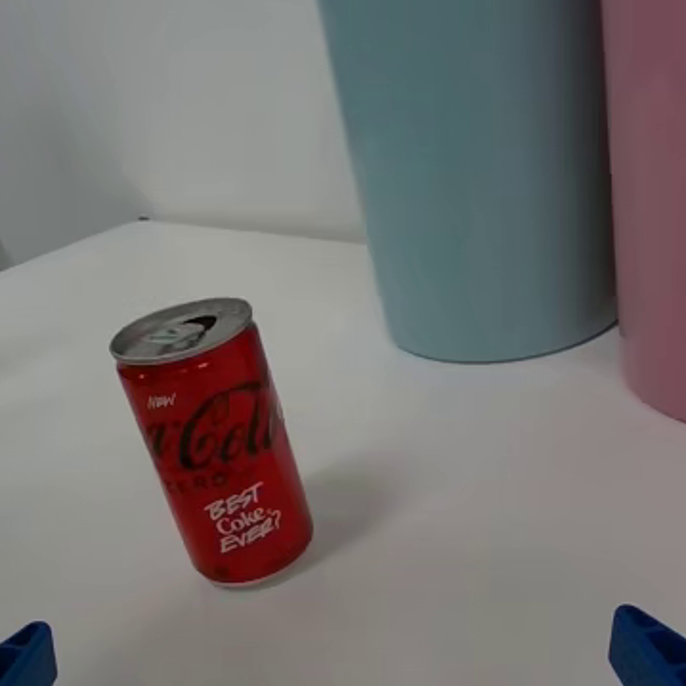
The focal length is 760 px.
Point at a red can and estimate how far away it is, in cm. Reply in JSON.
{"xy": [203, 394], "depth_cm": 25.4}
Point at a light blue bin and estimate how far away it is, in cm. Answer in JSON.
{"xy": [469, 67], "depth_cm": 33.9}
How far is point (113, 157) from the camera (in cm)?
93.9
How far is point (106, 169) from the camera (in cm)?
96.6
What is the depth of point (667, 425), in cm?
33.2
